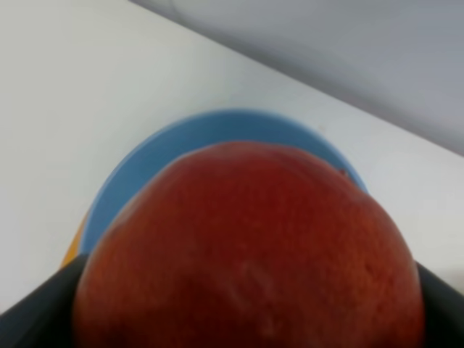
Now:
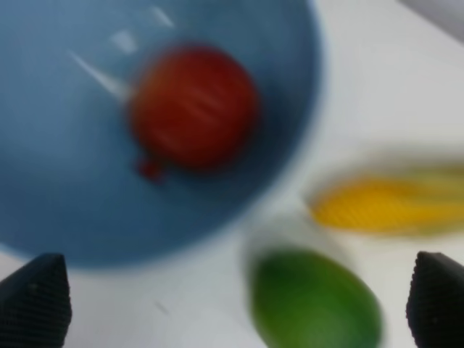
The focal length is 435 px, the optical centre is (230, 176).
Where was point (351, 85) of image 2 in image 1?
[422, 223]
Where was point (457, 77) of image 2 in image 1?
out of view
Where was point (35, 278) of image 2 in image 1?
on the gripper
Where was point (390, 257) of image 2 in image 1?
out of view
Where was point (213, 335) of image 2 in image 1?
out of view
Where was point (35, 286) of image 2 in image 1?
on the gripper
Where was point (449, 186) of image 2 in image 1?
out of view
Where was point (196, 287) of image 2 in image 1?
out of view
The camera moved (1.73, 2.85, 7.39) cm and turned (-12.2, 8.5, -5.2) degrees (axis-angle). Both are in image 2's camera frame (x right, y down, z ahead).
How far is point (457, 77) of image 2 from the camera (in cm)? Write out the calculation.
Match in image 1: out of view, so can't triangulate
Depth by eye ≈ 26.2 cm
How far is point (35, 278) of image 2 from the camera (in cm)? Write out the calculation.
Match in image 1: it moves with the camera, so can't triangulate
Depth by eye ≈ 9.8 cm
